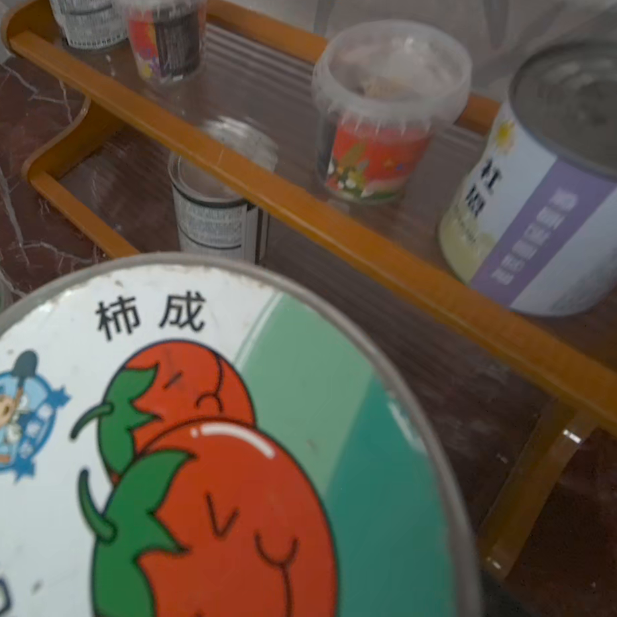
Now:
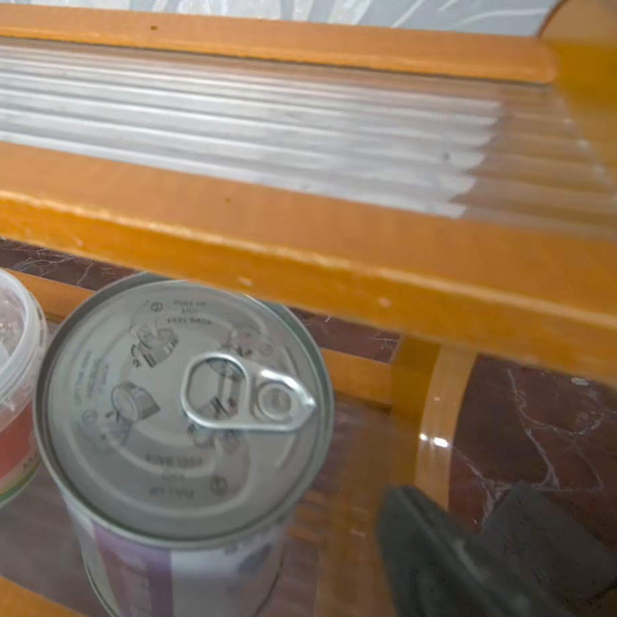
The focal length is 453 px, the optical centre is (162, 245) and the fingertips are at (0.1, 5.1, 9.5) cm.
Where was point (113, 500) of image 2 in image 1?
[574, 150]
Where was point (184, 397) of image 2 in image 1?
out of view
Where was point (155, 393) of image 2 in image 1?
[603, 113]
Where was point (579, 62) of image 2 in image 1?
out of view
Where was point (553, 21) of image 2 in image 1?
out of view
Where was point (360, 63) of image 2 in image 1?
out of view
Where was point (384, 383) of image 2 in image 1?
out of view
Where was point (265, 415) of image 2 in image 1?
out of view
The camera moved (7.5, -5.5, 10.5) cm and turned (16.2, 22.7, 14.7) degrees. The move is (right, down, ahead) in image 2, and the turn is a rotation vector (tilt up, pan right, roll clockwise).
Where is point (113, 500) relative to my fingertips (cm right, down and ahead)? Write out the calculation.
Match in image 1: (574, 150)
Lens distortion: small, but non-square pixels can throw off triangulation
Depth ~ 9.8 cm
Right of the camera ~ -1.1 cm
Down from the camera ~ 5.2 cm
Offset = (right, down, depth) - fingertips = (-1.1, 5.2, 9.8) - (0.1, 5.1, 9.5) = (-1.2, 0.1, 0.3) cm
Between the fingers? yes
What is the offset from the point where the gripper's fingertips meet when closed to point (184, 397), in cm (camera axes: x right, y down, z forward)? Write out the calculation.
Match in image 1: out of view, so can't triangulate
Depth ~ 11.3 cm
Right of the camera ~ 0.5 cm
Down from the camera ~ 3.6 cm
Offset = (right, down, depth) - fingertips = (0.5, 3.6, 11.3) - (0.1, 5.1, 9.5) = (0.4, -1.5, 1.8) cm
Between the fingers? no
